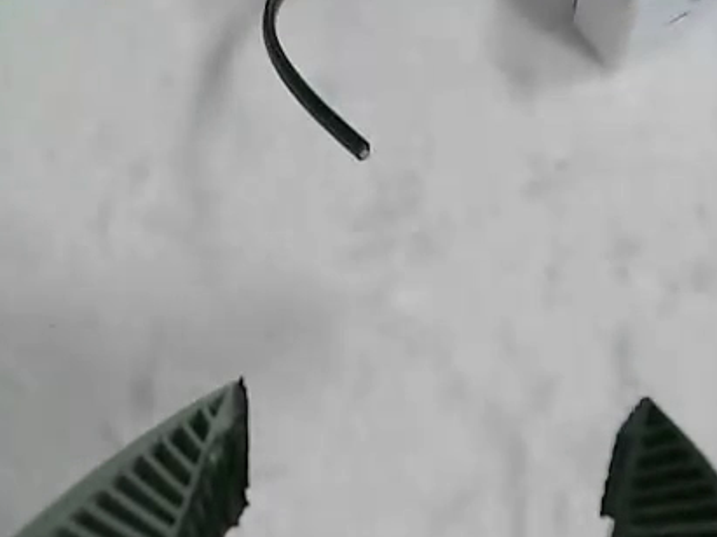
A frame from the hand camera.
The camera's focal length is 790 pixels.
the surface at <658, 461> range from camera:
10.7 centimetres
the surface at <89, 274> depth from viewpoint:
17.3 centimetres
the surface at <541, 253> camera range:
19.8 centimetres
more distant: the surface at <224, 224> or the surface at <475, 0>:
the surface at <475, 0>
sensor-to-surface at <531, 391> distance:
19.0 centimetres
the surface at <419, 30> range from camera:
20.6 centimetres
